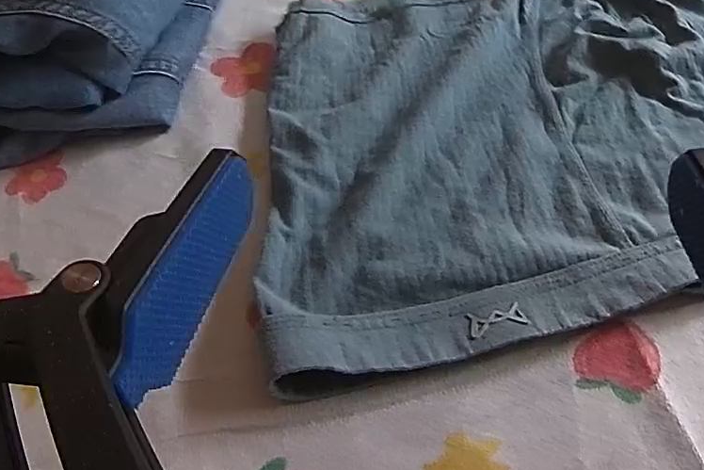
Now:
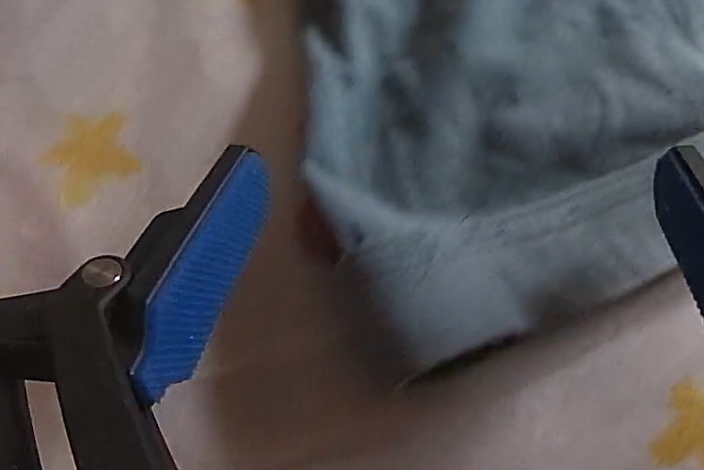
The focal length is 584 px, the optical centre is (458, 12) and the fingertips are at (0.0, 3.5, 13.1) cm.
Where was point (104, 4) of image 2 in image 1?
[160, 176]
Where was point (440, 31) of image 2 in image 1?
[347, 213]
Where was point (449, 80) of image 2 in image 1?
[344, 242]
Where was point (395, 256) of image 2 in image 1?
[284, 322]
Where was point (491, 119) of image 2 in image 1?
[364, 265]
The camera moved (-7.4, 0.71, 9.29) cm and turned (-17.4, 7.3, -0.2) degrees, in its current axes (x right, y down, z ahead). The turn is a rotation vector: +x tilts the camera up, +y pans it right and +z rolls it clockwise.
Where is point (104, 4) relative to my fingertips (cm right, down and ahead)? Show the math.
Match in image 1: (160, 176)
Lens distortion: too large to triangulate
Depth ≈ 15.9 cm
Right of the camera ≈ -11.1 cm
Down from the camera ≈ -0.3 cm
Offset = (right, down, depth) - fingertips = (-11.1, -0.3, 15.9) - (0.0, 3.5, 13.1) = (-11.1, -3.8, 2.8) cm
Between the fingers? no
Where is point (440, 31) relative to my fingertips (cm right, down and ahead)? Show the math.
Match in image 1: (347, 213)
Lens distortion: small
Corrected for the turn = (347, 213) rotated by (17.4, -7.3, 0.2) degrees = (275, 31)
Parallax in x = 275 - 440 = -165 px
Pixels from centre = 275 - 458 = -183 px
Depth = (focal length · move right - pixels from centre · move ahead) / parallax = (584 · (-7.4) - (-183) · 9.29) / (-165) = (-4321.6 - (-1700.07)) / (-165) = -2621.53 / (-165) = 15.9 cm
Right of the camera = (x - centre x) · depth / focal length = (440 - 458) · 15.9 / 584 = -0.5 cm
Down from the camera = (y - centre y) · depth / focal length = (31 - 12) · 15.9 / 584 = 0.5 cm
Offset = (right, down, depth) - fingertips = (-0.5, 0.5, 15.9) - (0.0, 3.5, 13.1) = (-0.5, -3.0, 2.8) cm
Between the fingers? no
